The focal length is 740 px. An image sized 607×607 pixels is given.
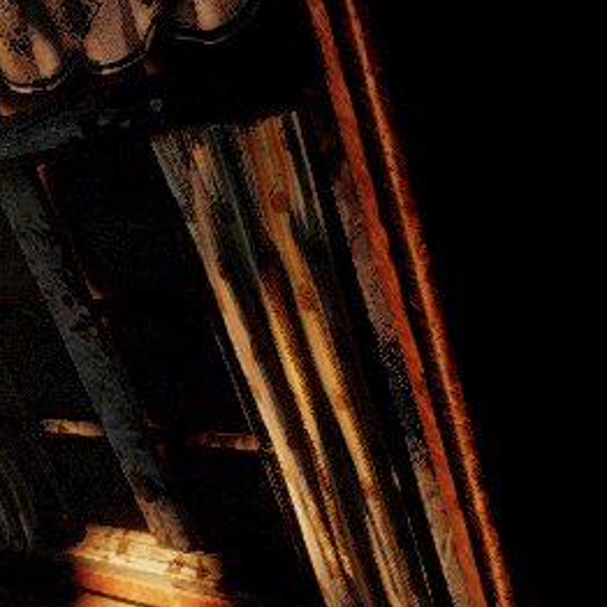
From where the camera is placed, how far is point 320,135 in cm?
102

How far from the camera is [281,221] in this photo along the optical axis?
112 cm

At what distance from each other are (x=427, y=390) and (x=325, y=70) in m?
0.49

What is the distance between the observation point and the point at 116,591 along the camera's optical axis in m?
1.83

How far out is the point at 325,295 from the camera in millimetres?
1164

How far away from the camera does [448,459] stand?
47.7 inches

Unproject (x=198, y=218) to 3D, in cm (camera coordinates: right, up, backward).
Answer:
(-17, 14, -119)

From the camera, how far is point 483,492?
48.1 inches

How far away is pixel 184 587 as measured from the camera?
1757mm

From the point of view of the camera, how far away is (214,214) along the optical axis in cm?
116

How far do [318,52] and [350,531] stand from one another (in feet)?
2.88

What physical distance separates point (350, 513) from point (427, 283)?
0.55 metres

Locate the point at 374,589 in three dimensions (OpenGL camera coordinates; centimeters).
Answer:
(12, -53, -150)

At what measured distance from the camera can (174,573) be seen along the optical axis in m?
1.76

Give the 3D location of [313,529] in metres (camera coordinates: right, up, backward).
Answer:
(0.01, -0.42, -1.46)
